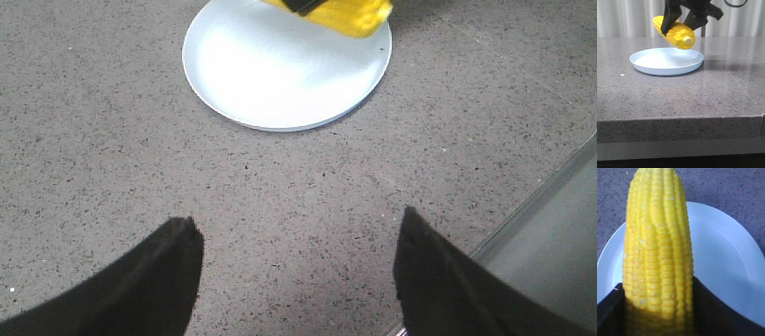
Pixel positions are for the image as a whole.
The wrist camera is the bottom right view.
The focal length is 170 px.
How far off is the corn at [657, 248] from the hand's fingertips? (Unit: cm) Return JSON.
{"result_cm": 4.0}
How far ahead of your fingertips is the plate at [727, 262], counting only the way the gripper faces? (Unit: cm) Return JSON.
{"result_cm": 6.9}
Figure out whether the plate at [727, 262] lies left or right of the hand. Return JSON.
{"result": "right"}
